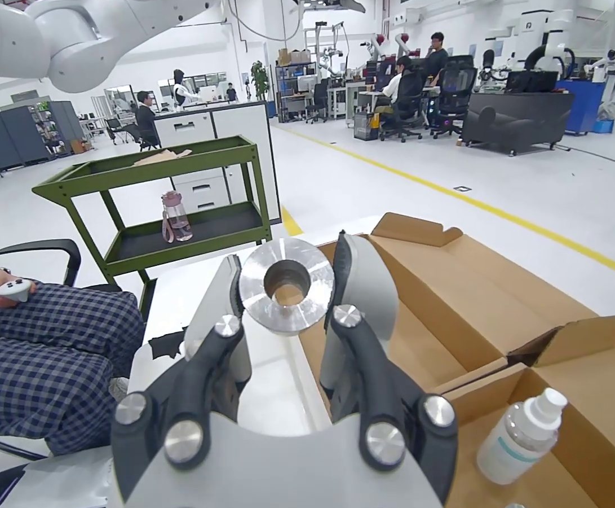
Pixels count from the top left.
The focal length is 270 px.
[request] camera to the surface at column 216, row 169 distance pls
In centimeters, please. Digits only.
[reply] 185.4
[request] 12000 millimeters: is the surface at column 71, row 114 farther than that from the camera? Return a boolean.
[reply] False
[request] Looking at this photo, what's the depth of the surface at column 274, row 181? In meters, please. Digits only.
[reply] 2.028
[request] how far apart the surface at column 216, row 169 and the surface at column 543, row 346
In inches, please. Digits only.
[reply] 76.3
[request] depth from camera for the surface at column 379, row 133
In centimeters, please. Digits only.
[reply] 453.0
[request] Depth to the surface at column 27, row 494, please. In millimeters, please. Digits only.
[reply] 439
